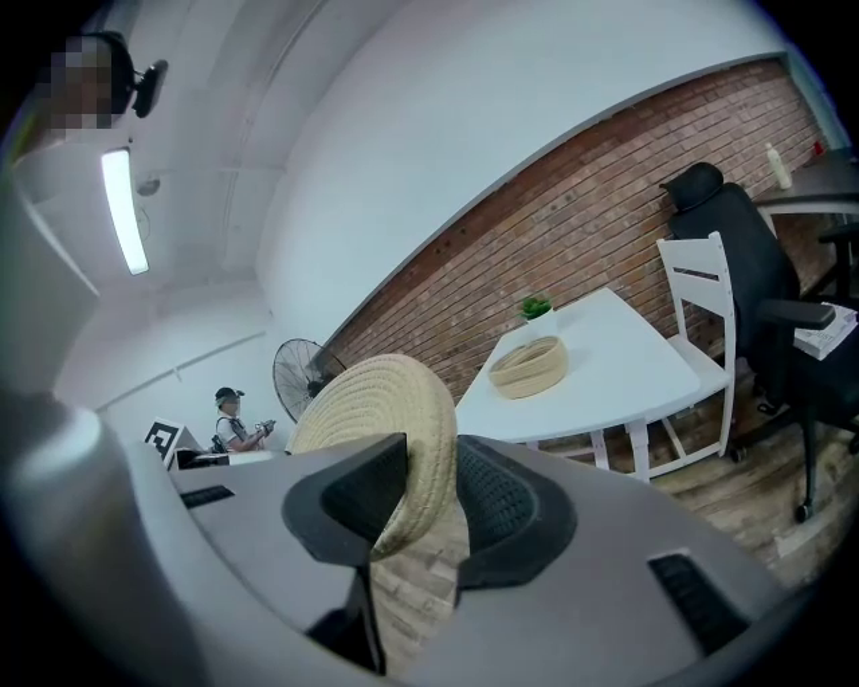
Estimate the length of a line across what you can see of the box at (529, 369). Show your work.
Real span ≈ 20.6 cm
Endpoints: (494, 387), (567, 351)
Span in pixels = √((567 − 494)² + (387 − 351)²) = 81 px
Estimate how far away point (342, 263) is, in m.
1.439
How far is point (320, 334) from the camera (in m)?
1.982
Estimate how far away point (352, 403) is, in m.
0.163
